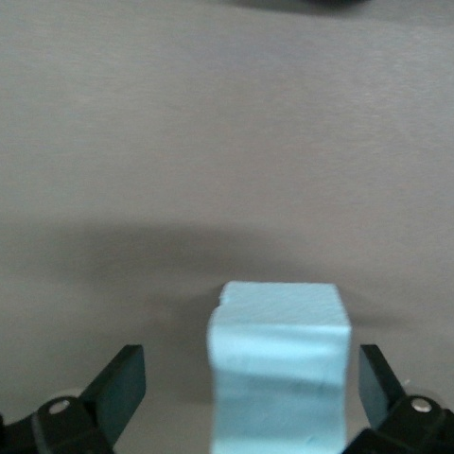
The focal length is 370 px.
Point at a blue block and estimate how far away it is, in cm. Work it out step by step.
Pixel: (277, 336)
Edge pixels: (212, 367), (346, 367)
Size in pixels = 346 - 212 = 134 px
Real size ≈ 5.3 cm
Distance = focal length · real size / size in pixels = 370 · 5.3 / 134 = 14.6 cm
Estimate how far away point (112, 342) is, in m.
0.21
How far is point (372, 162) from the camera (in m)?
0.19
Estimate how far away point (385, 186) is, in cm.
19.6
